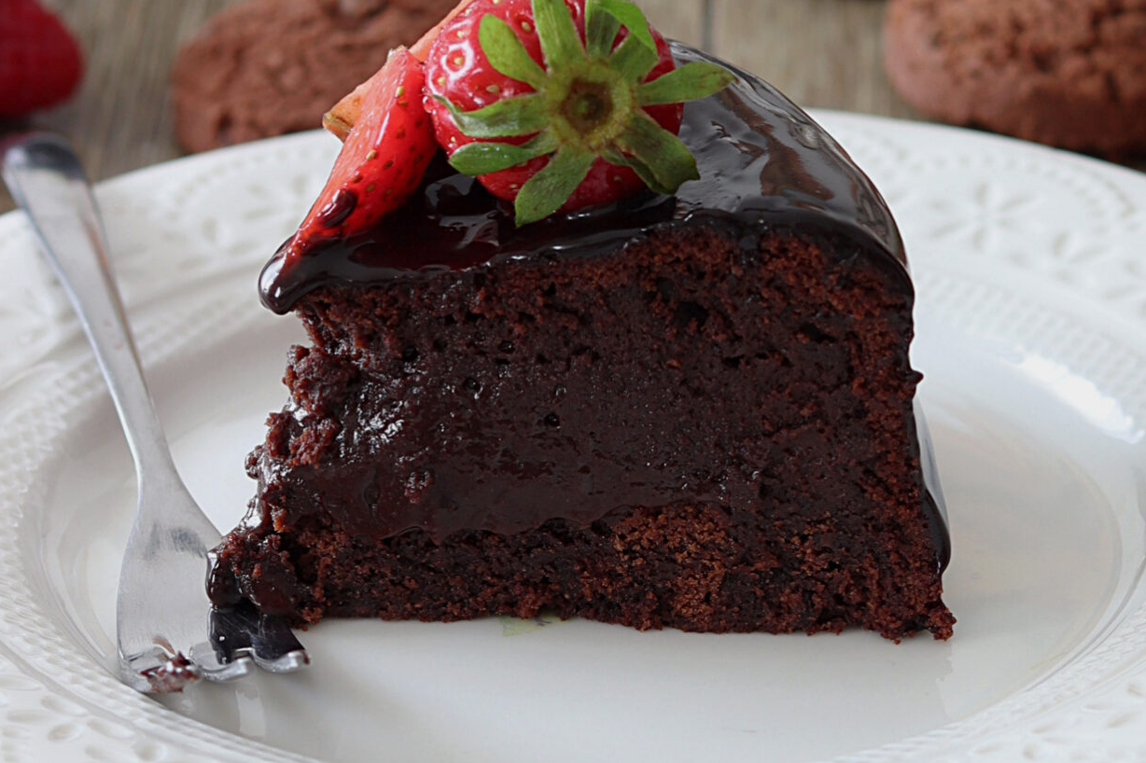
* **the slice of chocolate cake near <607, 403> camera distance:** 48.8 cm
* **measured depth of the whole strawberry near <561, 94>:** 46.4 cm
